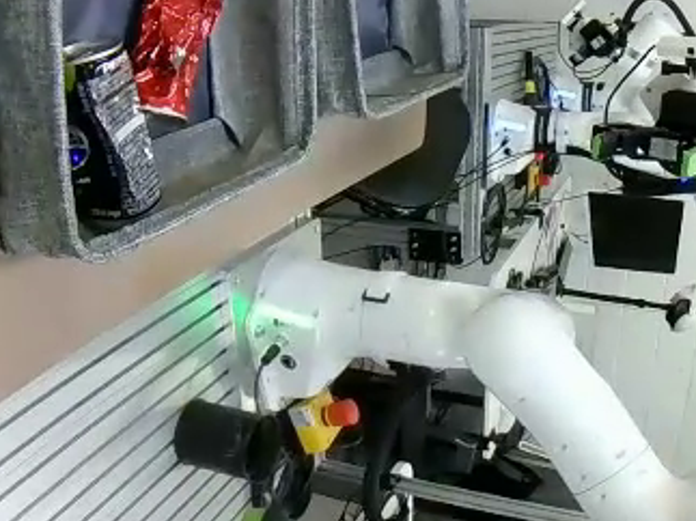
Between the surface at (507, 326) and the surface at (507, 48), how far is it? Roughly is fine. Answer in a sentence.
The estimated distance from the surface at (507, 326) to the surface at (507, 48) is 1.45 m.

Work out how far the surface at (93, 141) is from the camera's viewpoint. Roughly is fine. Answer in a sentence.
In camera coordinates, the surface at (93, 141) has a depth of 0.46 m.

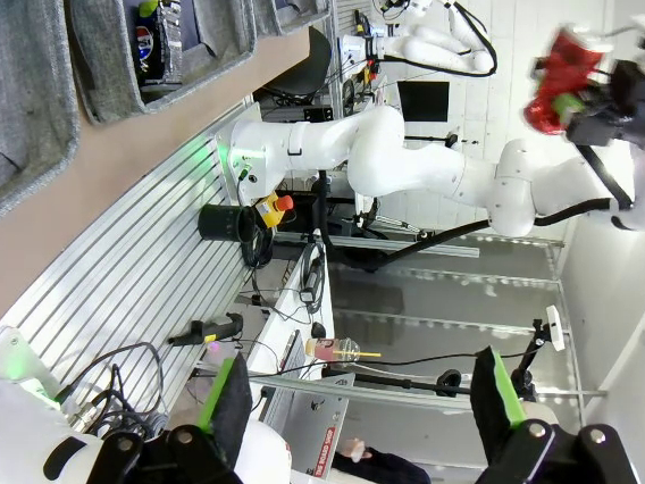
Between the surface at (219, 412) and the surface at (186, 215), how far is it? Roughly is fine. Answer in a sentence.
The estimated distance from the surface at (219, 412) to the surface at (186, 215) is 0.76 m.

Work out how far the surface at (219, 412) is from the camera's viewpoint. Roughly is fine. Answer in a sentence.
In camera coordinates, the surface at (219, 412) has a depth of 0.11 m.

